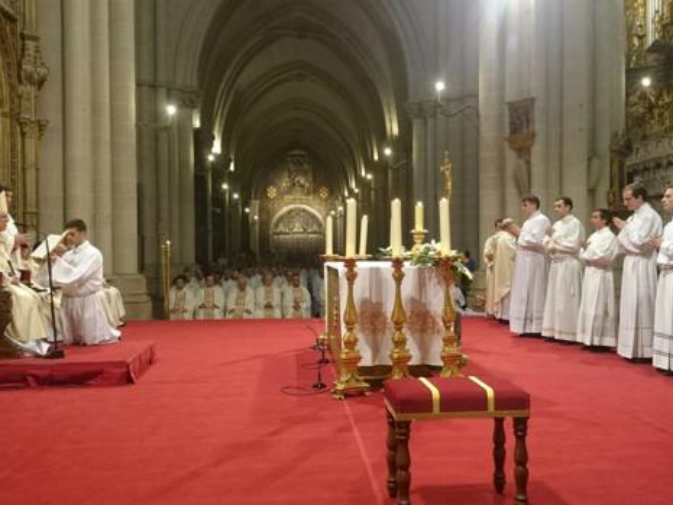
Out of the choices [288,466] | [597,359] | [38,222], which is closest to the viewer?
[288,466]

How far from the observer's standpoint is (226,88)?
36.4 meters

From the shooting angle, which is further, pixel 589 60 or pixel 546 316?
pixel 589 60

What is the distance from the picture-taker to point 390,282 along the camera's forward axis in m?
7.08

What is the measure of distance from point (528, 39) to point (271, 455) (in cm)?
1135

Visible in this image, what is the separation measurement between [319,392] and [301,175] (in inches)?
2226

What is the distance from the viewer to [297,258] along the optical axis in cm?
5301

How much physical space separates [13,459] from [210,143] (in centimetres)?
2907

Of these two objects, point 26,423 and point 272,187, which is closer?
point 26,423

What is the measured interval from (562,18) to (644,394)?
8966mm

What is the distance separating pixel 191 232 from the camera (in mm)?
23255

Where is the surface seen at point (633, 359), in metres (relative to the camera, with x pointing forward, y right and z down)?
(8.51, 3.30, 1.19)

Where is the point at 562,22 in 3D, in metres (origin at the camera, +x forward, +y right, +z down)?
(13.72, 4.03, -4.11)

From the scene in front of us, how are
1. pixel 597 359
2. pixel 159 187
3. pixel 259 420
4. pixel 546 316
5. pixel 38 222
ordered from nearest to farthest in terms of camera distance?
pixel 259 420
pixel 597 359
pixel 546 316
pixel 38 222
pixel 159 187

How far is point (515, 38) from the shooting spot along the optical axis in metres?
14.6

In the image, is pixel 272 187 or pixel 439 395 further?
pixel 272 187

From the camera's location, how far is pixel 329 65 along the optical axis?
40.1 m

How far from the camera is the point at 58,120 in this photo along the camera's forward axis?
42.9ft

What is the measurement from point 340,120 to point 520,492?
1811 inches

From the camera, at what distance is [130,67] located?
49.4 ft

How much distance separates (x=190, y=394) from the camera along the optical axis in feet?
22.7

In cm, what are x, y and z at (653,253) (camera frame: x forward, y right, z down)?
(861, 357, 2)

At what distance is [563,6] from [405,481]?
39.3ft
